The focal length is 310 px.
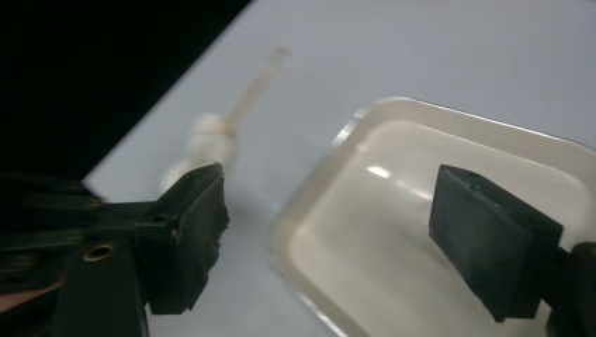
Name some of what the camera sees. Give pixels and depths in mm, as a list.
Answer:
- tray (422,174): 201 mm

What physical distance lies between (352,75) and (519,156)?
0.16 meters

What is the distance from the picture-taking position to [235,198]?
271 mm

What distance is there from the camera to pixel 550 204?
0.16m

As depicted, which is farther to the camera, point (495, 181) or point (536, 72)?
point (536, 72)

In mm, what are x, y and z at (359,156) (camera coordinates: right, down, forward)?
(47, -10, 230)

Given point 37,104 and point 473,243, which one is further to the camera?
point 37,104

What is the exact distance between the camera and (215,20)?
57.4 cm

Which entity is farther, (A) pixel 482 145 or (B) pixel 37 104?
(B) pixel 37 104

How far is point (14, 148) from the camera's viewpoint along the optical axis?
0.51 meters

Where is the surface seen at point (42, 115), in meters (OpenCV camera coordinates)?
(-0.422, -0.089, 0.503)

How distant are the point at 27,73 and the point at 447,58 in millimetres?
587

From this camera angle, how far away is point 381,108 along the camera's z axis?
0.23 metres

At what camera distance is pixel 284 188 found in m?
0.25

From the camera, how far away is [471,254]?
89 millimetres

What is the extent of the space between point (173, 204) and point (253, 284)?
16.3 cm

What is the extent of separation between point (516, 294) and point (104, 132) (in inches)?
25.39

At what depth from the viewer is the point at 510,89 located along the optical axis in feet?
0.67
